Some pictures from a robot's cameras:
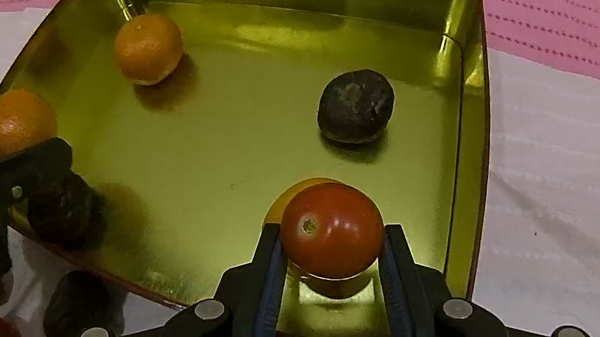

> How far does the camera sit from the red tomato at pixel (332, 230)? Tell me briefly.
Maybe 10.2 centimetres.
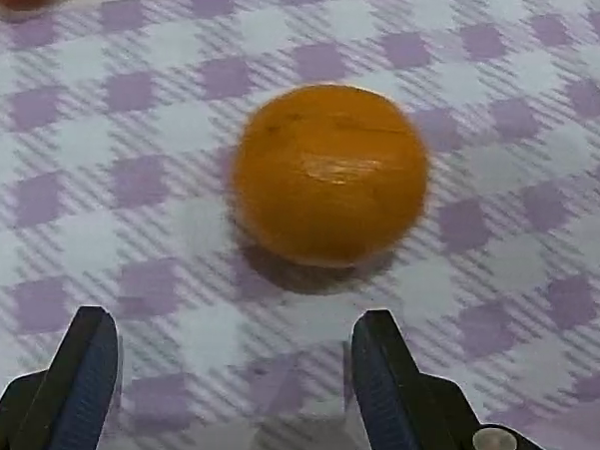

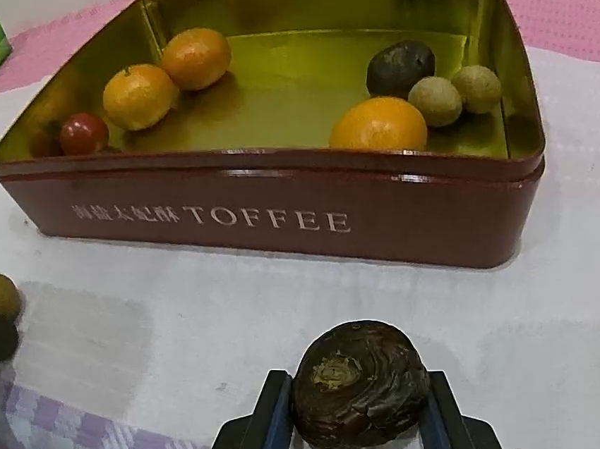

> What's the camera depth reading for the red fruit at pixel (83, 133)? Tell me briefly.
19.1 centimetres.
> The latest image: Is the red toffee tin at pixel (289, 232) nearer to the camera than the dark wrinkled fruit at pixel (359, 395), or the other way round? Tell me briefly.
Closer: the dark wrinkled fruit
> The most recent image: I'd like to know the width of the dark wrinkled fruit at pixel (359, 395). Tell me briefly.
The dark wrinkled fruit at pixel (359, 395): about 3.6 centimetres.
